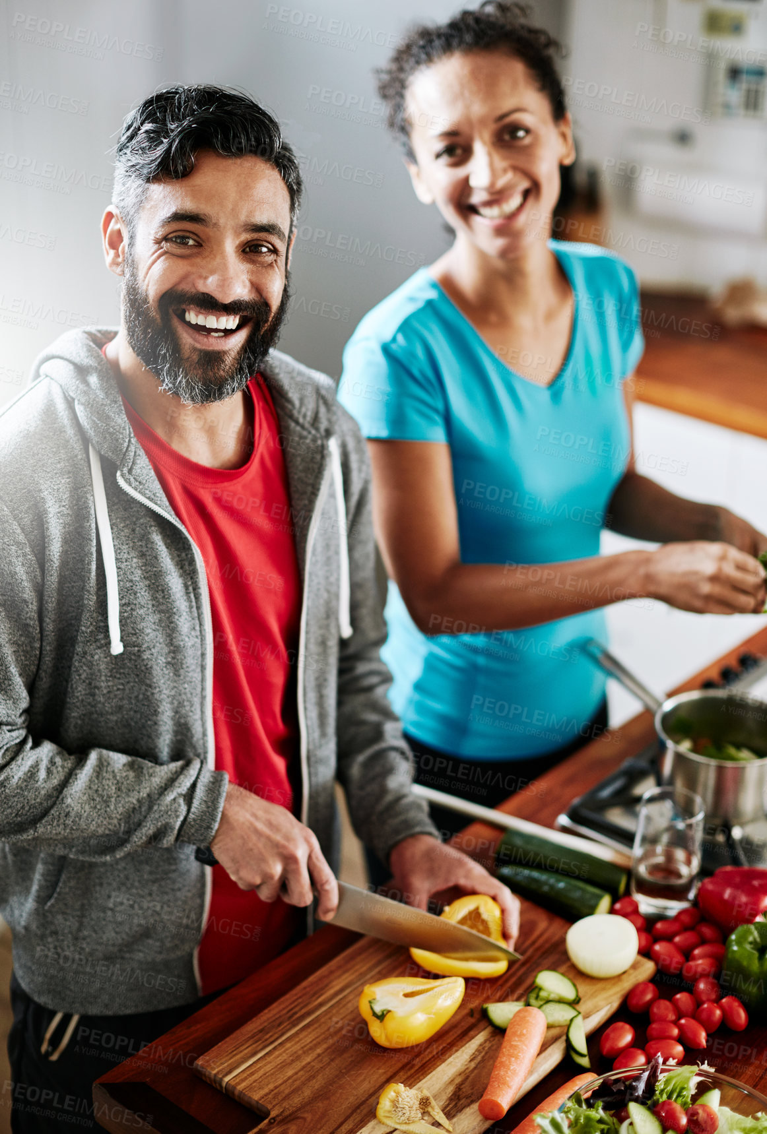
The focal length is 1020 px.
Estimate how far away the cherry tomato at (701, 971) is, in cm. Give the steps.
Opposite edges: (681, 973), (719, 963)
Real size: about 4.2 cm
Size in pixels = sqrt((719 - 681)^2 + (973 - 963)^2) = 39 px
Distance from the camera = focal length * real size / size in pixels = 1020 * 4.2 / 39 = 109.8 cm
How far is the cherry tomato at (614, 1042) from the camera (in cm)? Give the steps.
Opposite edges: (600, 1053), (632, 1027)
Real size: about 4.1 cm
Size in pixels = sqrt((632 - 600)^2 + (1053 - 1027)^2) = 41 px
Distance from the camera = focal length * real size / size in pixels = 1020 * 4.1 / 41 = 102.0 cm
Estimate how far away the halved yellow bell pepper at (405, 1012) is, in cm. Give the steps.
Opposite edges: (358, 1002), (461, 1002)
Real size: about 10.1 cm
Size in pixels = 461 - 358 = 103 px
Distance from the camera = focal length * real size / size in pixels = 1020 * 10.1 / 103 = 100.0 cm
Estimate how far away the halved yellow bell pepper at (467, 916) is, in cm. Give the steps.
Opposite edges: (414, 960), (506, 960)
Real size: about 10.4 cm
Size in pixels = 506 - 414 = 92 px
Distance from the camera = focal length * real size / size in pixels = 1020 * 10.4 / 92 = 115.3 cm
